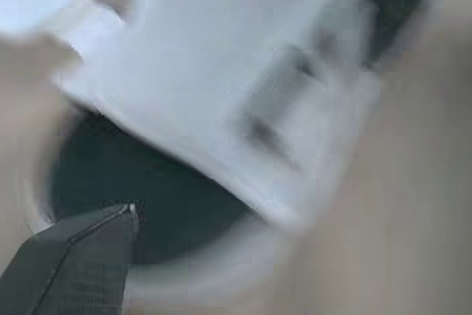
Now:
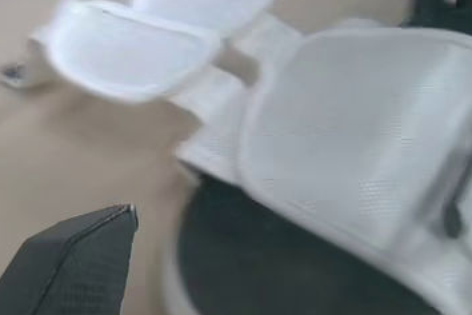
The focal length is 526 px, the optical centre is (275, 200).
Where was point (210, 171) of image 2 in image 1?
moved
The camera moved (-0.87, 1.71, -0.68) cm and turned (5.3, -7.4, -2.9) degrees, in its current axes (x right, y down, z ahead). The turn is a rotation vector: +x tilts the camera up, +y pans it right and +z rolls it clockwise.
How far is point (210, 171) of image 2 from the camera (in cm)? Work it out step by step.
Match in image 1: it moved, so can't triangulate
Depth ≈ 17.6 cm
